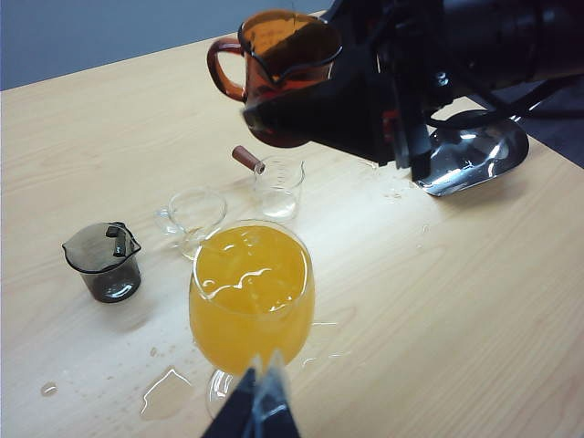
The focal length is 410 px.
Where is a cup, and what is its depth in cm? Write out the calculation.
Position in the image: (288, 47)
Endpoints: (210, 75), (336, 31)
Size in the image = sqrt((336 - 210)^2 + (75 - 31)^2) = 133 px
Physical size: about 8.0 cm
Distance = focal length * physical size / size in the image = 410 * 8.0 / 133 = 24.7 cm
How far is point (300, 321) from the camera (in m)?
0.225
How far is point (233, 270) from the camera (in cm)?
21.7
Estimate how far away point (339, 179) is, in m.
0.573
